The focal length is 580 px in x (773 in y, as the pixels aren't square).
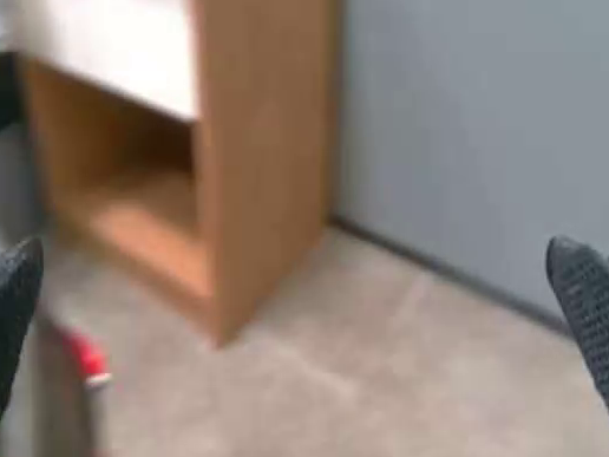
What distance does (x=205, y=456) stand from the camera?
2.228ft

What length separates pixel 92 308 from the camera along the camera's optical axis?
84.5 cm

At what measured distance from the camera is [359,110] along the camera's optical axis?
90.3 cm

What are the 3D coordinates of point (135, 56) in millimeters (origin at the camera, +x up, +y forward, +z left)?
(143, 623, 188)

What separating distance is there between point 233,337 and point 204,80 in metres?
0.308

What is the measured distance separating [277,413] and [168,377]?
0.524 ft

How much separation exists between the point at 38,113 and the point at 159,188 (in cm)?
22.4

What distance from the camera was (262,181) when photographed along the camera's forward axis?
0.762m

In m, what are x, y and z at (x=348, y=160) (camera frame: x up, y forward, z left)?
(0.083, 0.953, -0.069)

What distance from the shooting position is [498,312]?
858mm

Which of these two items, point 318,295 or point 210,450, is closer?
point 210,450

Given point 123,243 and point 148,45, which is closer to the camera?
point 148,45

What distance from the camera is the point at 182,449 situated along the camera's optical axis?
0.685 metres

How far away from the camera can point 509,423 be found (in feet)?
2.371

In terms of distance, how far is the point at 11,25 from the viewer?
74.4cm

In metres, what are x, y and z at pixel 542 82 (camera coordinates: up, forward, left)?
(0.133, 0.735, -0.287)

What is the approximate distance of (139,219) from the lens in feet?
3.113

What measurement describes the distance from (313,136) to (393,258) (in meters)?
0.203

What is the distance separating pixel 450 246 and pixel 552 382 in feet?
0.706

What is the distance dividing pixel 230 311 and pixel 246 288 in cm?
3.4
